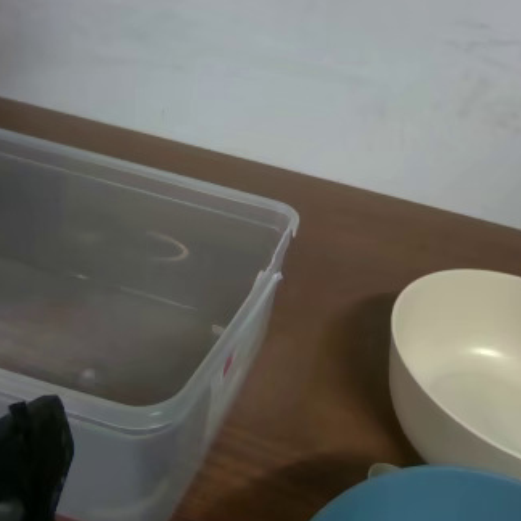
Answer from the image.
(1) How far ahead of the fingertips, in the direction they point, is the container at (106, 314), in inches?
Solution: About 9.3in along the axis.
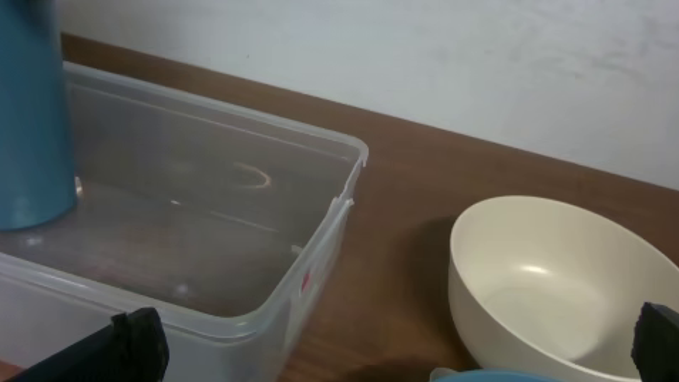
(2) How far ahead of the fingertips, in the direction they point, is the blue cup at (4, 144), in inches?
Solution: About 7.8in along the axis.
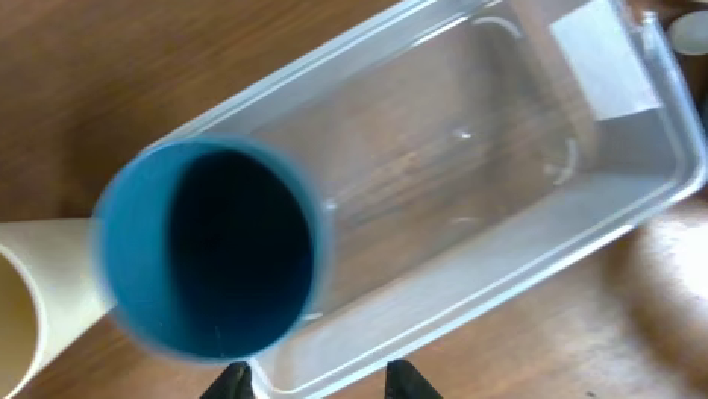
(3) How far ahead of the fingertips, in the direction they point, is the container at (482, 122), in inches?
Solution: About 12.4in along the axis.
